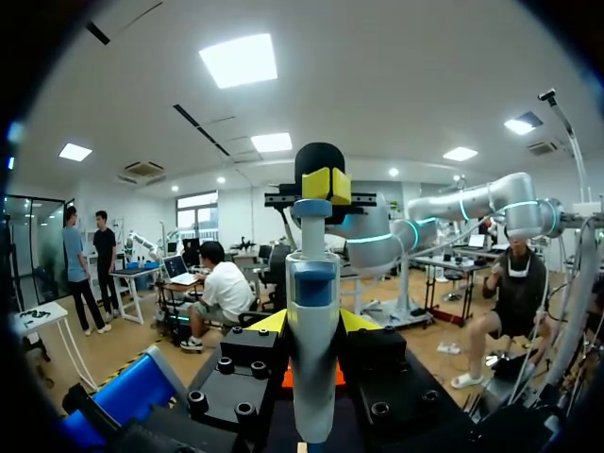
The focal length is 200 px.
Question: Is the gap between the camera and point 228,192 smaller than 2.1 m?
Answer: no

Question: How far back from the lens is point 422,292, in m? Tell me briefly.
Answer: Estimated at 3.13 m.

Question: What's the distance to point 463,120 from the camera position, in m? Tell me briefly.
Answer: Roughly 1.88 m.

Question: Which is more close to camera, point 350,306 or point 212,277? Answer in a sentence.
Answer: It looks like point 212,277 is nearer.

Question: Tell me how far into the scene point 268,250 sits, measured from the camera. Use m. Tell me briefly.
Answer: 2.64 m.

